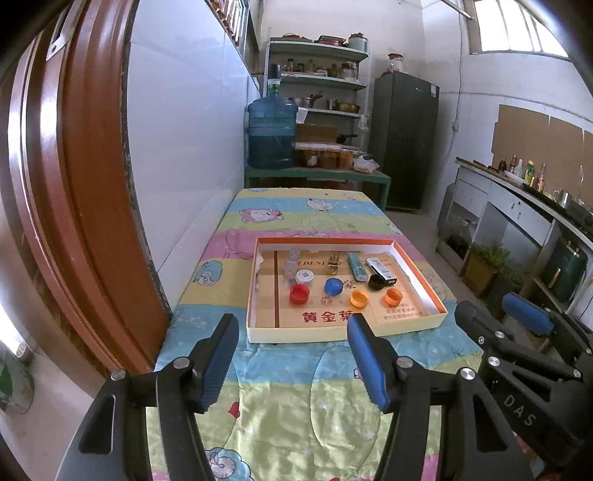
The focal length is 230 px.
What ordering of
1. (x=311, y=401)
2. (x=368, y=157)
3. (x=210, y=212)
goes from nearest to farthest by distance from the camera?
(x=311, y=401) → (x=210, y=212) → (x=368, y=157)

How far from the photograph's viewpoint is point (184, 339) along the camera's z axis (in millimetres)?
271

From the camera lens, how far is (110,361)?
222 millimetres

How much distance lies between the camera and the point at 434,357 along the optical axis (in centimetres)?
25.8

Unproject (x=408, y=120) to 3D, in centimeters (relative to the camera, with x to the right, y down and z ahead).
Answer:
(111.0, -132.5, 168.8)

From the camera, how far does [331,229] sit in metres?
0.565

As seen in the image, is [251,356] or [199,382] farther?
[251,356]

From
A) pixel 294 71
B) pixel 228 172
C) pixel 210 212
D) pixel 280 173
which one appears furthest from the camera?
pixel 294 71

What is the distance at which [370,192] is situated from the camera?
229.6 cm

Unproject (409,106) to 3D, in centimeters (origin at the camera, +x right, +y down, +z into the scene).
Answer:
(110.2, -144.5, 159.3)

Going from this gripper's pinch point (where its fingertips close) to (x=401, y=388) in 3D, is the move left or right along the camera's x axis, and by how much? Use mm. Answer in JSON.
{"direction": "right", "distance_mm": 37}

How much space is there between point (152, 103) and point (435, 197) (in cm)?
260.6

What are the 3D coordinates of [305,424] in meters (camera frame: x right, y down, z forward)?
(0.013, 0.176, 0.193)

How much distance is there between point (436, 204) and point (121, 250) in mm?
2637

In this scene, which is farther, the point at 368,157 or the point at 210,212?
the point at 368,157

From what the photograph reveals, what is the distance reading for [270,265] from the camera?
420 millimetres

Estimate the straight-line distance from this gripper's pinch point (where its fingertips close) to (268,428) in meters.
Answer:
0.154

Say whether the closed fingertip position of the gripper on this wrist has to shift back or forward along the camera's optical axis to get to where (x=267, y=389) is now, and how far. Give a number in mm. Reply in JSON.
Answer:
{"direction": "forward", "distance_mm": 95}

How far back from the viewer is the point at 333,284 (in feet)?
1.177

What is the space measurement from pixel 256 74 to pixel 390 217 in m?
1.900

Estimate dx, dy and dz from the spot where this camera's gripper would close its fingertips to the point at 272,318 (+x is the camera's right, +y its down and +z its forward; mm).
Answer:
(-30, 52, 185)

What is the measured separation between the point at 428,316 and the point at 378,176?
1.076 m

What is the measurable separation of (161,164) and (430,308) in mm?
472

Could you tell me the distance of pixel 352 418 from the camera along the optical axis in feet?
0.645

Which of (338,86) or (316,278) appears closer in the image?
(316,278)

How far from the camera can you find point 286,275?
0.382 m

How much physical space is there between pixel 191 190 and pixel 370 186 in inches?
87.75
